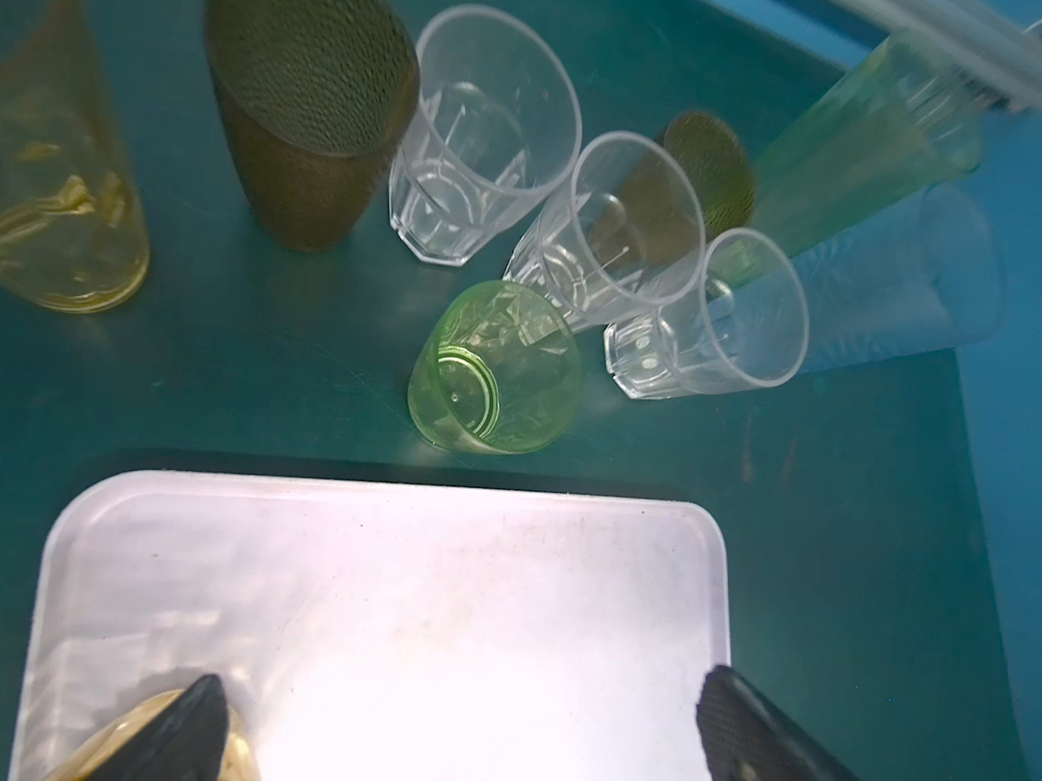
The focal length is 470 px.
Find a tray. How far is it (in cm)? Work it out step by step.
Pixel: (451, 643)
Edges: (31, 635), (728, 635)
Span in pixels = 728 − 31 = 697 px
Actual span ≈ 38.3 cm
Depth = focal length × actual span / span in pixels = 470 × 38.3 / 697 = 25.8 cm
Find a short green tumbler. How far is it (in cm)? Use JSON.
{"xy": [497, 375], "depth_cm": 27.4}
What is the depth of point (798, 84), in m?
0.454
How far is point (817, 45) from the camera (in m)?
0.468
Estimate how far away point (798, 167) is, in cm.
29.4
